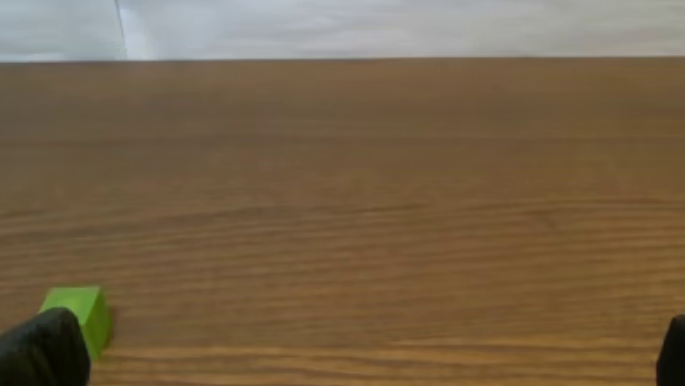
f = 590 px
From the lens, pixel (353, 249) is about 377 mm away.
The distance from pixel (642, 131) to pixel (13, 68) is 617 mm.
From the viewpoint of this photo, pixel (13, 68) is 614 mm away.
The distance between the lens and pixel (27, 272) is 367 mm.
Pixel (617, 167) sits 447 mm from the camera.
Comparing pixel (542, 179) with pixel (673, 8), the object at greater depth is pixel (673, 8).
